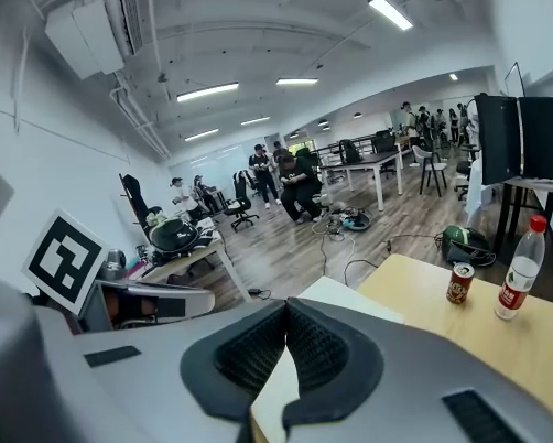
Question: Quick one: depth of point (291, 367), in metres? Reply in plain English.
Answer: Point (291, 367) sits 0.260 m from the camera.

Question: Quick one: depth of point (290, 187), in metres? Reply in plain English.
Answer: Point (290, 187) sits 2.655 m from the camera.

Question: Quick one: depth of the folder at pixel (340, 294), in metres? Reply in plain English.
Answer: The folder at pixel (340, 294) sits 0.375 m from the camera.

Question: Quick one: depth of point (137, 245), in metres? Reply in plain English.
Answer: Point (137, 245) sits 1.828 m from the camera.

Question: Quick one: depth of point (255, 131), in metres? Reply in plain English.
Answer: Point (255, 131) sits 5.587 m from the camera.

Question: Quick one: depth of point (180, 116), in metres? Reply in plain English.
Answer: Point (180, 116) sits 4.395 m from the camera.

